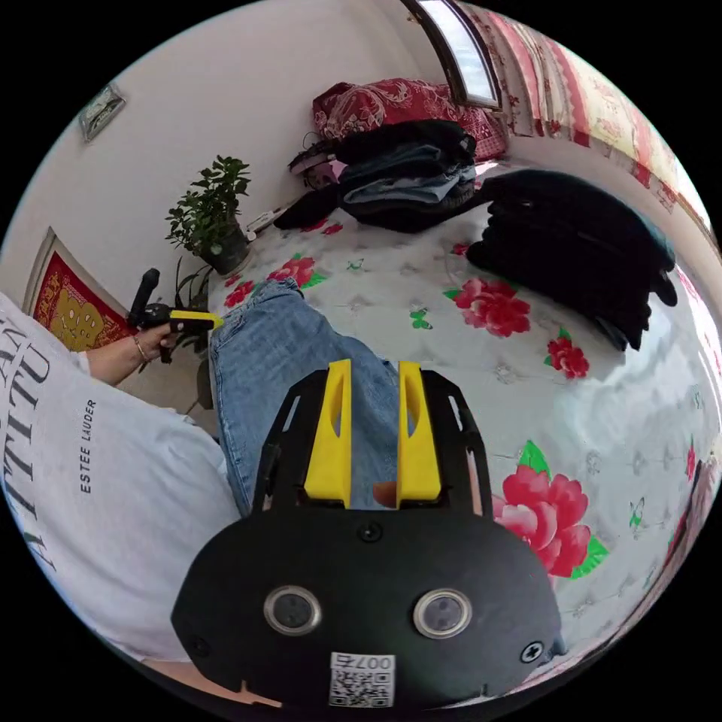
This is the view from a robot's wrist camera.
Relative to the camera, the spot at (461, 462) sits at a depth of 6 cm.
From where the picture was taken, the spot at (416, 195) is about 44 cm away.
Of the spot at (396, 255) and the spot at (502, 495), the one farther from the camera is the spot at (396, 255).
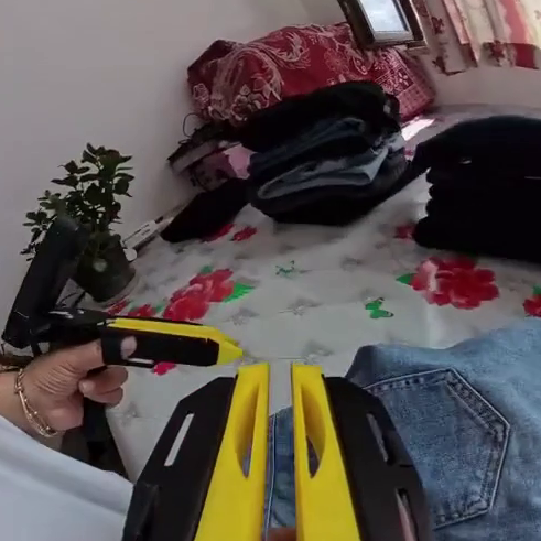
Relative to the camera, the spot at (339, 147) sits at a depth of 71 cm.
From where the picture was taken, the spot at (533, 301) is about 40 cm away.
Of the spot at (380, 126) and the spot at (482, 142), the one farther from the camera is the spot at (380, 126).
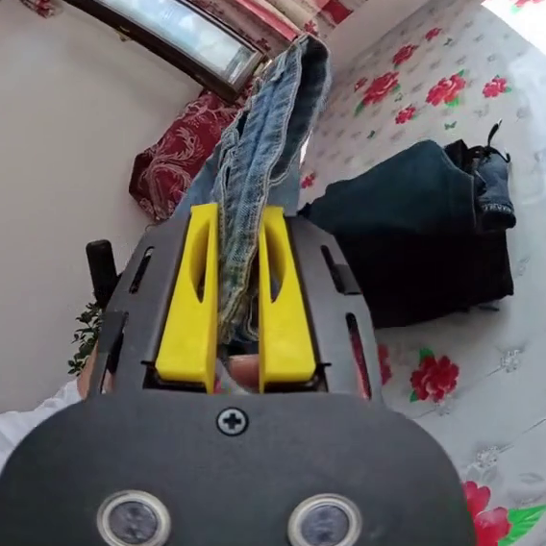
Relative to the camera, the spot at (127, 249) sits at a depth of 156 cm.
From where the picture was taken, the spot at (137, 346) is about 7 cm away.
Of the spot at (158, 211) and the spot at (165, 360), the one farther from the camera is the spot at (158, 211).
